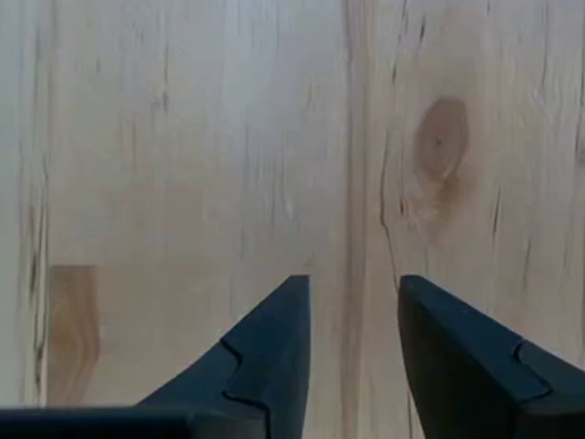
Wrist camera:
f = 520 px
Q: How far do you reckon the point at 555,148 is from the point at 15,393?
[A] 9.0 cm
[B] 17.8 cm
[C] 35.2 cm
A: [B] 17.8 cm
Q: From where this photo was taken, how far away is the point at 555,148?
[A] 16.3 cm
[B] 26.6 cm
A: [A] 16.3 cm
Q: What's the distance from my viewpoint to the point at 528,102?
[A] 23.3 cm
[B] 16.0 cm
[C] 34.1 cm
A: [B] 16.0 cm
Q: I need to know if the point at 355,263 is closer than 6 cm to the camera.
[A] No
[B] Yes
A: [A] No
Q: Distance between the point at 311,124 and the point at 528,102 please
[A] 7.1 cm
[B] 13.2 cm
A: [A] 7.1 cm
